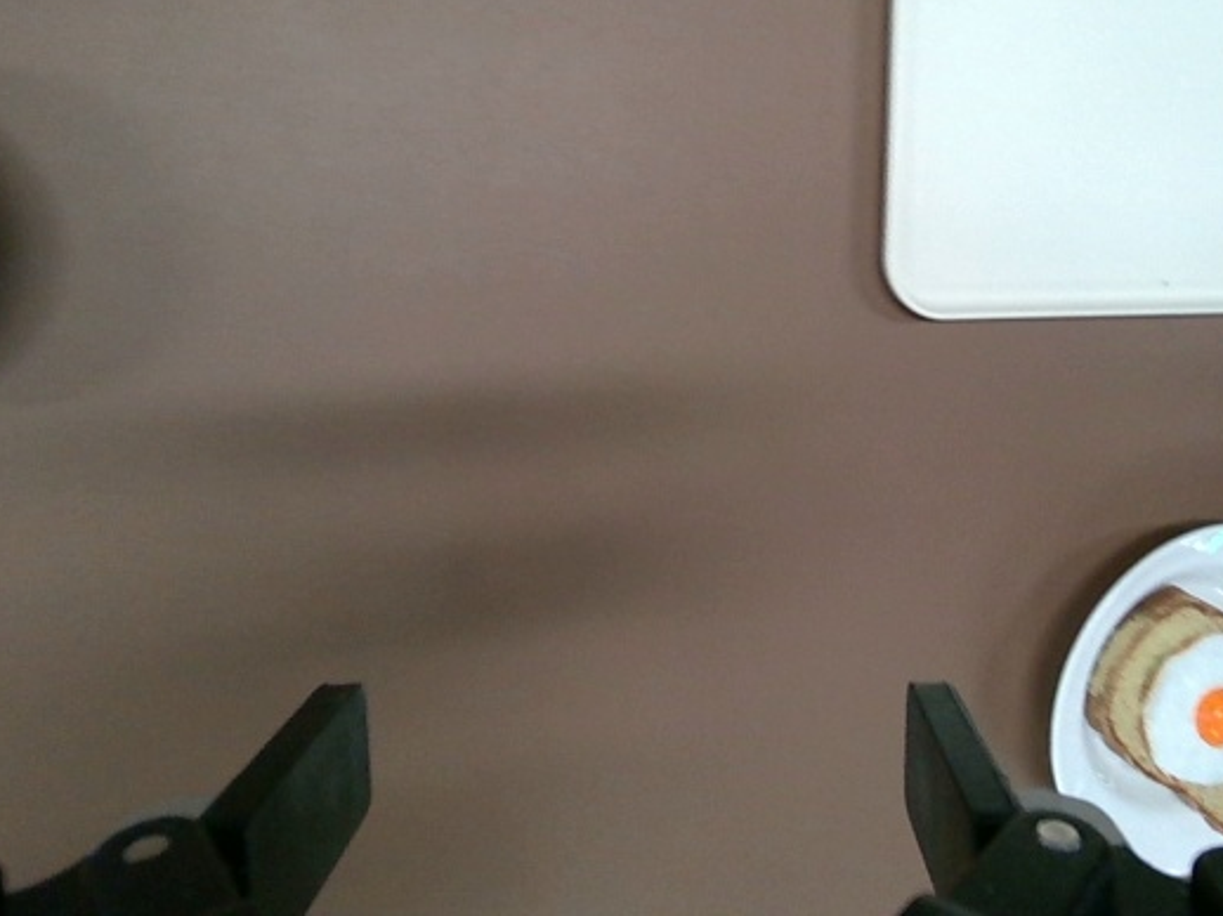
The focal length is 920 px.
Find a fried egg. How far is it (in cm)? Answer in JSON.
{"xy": [1212, 704], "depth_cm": 53.7}
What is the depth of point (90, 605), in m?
0.393
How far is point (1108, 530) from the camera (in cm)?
54.3
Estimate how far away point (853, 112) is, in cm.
46.1
